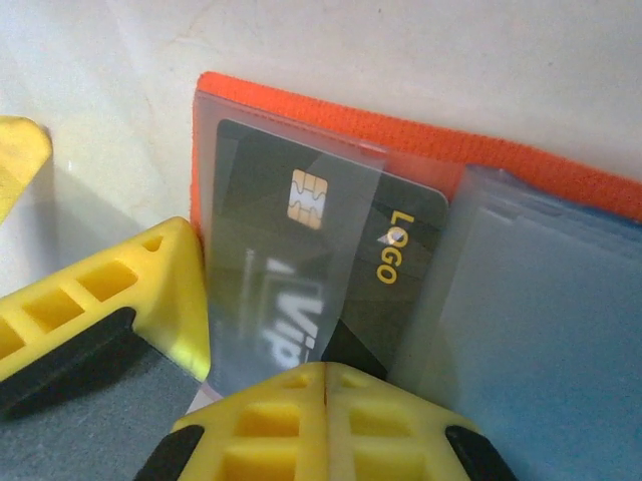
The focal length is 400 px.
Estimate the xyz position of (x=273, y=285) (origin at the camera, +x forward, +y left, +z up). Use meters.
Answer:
(0.099, 0.011, -0.011)

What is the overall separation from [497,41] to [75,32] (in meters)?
0.129

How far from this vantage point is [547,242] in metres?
0.061

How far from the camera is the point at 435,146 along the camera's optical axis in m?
0.069

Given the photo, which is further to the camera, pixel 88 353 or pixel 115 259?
pixel 115 259

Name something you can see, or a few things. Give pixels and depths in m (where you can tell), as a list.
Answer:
- dark card (406, 265): 0.076 m
- card holder (331, 114): 0.079 m
- clear sleeve (252, 200)

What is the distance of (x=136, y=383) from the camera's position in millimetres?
82

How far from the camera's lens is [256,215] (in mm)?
95

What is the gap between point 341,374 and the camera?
83 mm

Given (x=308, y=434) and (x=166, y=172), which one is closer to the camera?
(x=308, y=434)

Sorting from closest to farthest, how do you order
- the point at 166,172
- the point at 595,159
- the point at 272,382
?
the point at 595,159 → the point at 272,382 → the point at 166,172

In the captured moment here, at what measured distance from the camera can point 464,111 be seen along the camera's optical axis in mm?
67

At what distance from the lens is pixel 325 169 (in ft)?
0.266

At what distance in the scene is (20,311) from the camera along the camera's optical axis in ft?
0.249

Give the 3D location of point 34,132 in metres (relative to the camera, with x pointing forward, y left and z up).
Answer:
(0.151, 0.110, 0.042)

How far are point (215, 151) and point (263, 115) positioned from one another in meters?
0.018

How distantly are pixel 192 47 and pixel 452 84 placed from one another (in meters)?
0.067

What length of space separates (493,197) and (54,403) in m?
0.082
